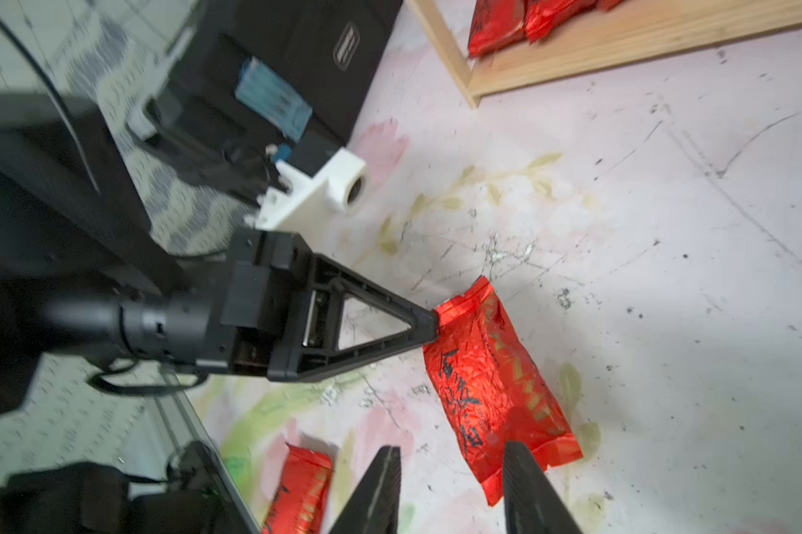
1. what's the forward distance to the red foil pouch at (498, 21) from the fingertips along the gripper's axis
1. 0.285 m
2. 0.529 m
1. 0.285 m
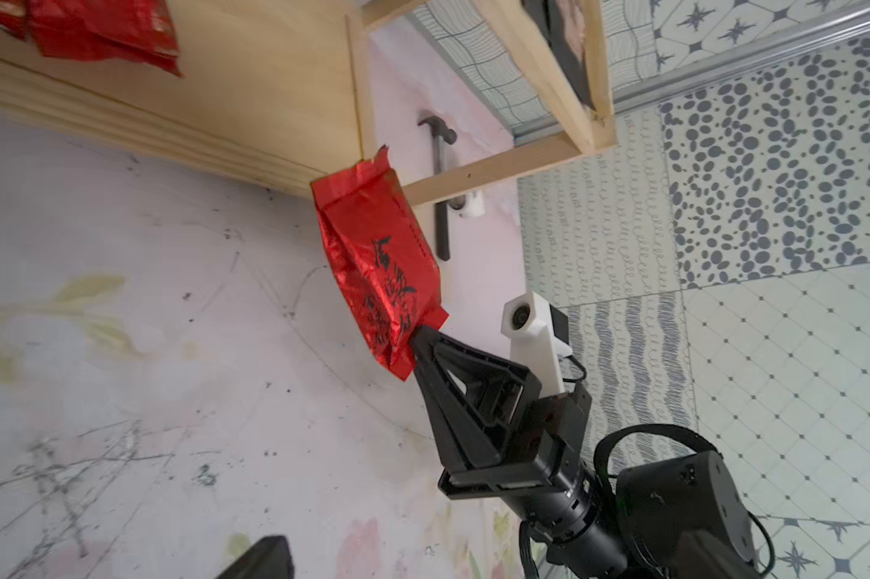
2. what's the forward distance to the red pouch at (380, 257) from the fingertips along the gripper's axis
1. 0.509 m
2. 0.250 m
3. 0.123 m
3. 0.123 m
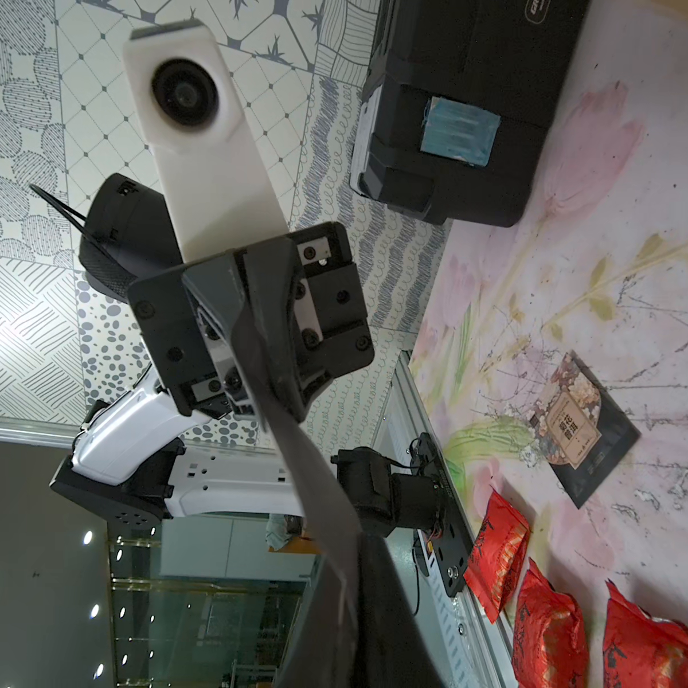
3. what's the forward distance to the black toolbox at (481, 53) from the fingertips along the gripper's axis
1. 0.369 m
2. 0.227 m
1. 0.369 m
